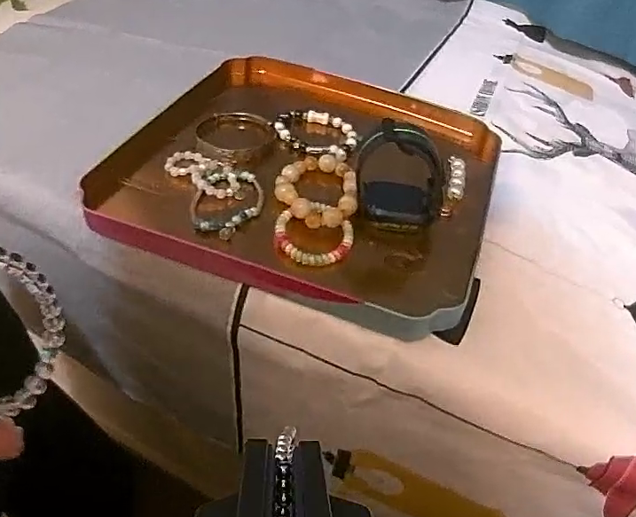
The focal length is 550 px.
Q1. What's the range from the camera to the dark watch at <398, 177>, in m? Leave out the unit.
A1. 0.395

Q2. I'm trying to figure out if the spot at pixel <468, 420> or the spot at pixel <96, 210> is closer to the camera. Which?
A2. spot at pixel <468, 420>

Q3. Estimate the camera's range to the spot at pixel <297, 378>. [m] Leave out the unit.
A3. 0.310

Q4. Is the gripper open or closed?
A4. Closed on an object

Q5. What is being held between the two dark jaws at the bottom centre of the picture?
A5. It is a beaded bracelet with dark and silvery beads.

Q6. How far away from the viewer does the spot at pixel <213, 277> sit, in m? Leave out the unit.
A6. 0.309

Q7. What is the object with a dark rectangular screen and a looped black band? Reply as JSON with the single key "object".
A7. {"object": "smartwatch"}

